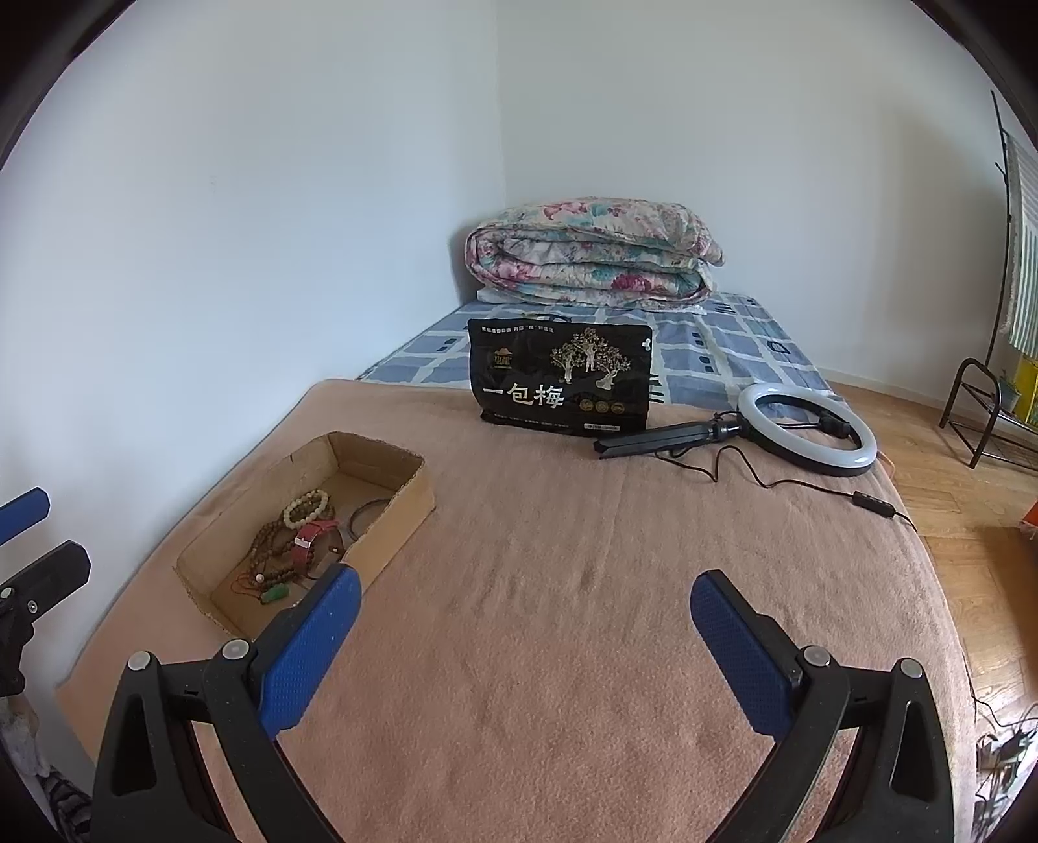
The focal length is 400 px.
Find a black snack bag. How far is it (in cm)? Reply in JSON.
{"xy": [578, 379], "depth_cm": 48.9}
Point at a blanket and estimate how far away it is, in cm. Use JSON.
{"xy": [614, 253], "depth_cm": 100.3}
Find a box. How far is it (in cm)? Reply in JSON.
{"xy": [358, 469], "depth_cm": 46.2}
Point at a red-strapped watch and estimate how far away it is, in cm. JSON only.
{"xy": [300, 554], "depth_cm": 30.8}
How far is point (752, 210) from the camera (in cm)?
114.0
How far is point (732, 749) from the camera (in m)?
0.195
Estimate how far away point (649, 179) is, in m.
1.206
